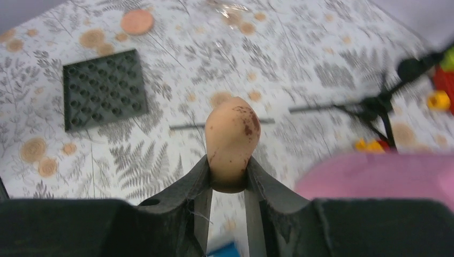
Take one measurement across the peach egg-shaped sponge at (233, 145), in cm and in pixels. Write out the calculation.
True span ≈ 2.6 cm
Edges: (206, 145), (257, 145)
Span in the image = 257 − 206 = 51 px
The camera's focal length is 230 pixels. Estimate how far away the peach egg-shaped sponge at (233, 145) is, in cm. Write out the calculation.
Distance = focal length × true span ÷ span in the image = 230 × 2.6 ÷ 51 = 11.7 cm
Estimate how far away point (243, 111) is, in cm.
11.2
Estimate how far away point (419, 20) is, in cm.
42.2
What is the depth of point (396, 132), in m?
0.361
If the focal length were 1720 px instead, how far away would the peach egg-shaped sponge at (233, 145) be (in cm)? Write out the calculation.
Distance = focal length × true span ÷ span in the image = 1720 × 2.6 ÷ 51 = 87.7 cm
